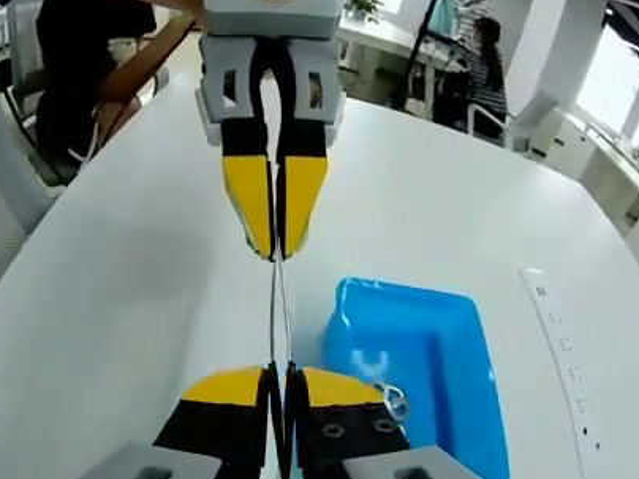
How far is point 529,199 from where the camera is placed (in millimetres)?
578

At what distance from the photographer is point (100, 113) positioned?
697mm

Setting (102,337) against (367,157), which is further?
(367,157)

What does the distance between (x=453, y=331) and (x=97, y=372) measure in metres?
0.282

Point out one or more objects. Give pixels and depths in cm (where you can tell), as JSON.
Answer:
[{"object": "container", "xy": [426, 346], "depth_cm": 27.7}, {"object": "tweezers", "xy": [277, 309]}]

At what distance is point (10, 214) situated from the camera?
22.9 cm

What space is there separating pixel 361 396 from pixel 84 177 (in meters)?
0.376

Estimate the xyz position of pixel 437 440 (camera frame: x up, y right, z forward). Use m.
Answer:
(-0.156, 0.094, 0.214)

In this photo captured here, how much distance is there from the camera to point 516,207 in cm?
53.1

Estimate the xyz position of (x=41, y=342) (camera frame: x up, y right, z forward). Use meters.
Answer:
(-0.083, -0.204, 0.178)

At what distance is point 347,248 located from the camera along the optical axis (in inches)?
13.50

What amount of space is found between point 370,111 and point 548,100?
183.9 centimetres

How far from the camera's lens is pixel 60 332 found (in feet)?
0.623

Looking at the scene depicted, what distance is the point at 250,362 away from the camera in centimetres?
23.0

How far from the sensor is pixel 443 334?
10.83 inches

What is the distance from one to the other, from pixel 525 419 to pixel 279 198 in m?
0.304

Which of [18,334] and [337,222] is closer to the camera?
[18,334]

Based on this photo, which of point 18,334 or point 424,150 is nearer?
point 18,334
